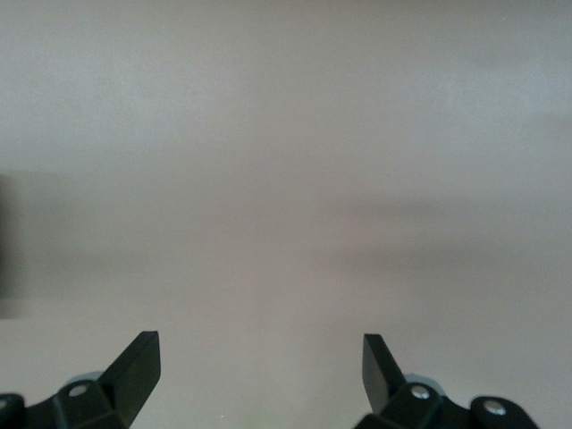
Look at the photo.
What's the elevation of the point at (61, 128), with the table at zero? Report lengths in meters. The point at (61, 128) is 0.000 m above the table.
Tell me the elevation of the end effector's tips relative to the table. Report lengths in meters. The tool tip's height over the table is 0.408 m.
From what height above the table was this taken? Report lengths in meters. The camera is 0.555 m above the table.
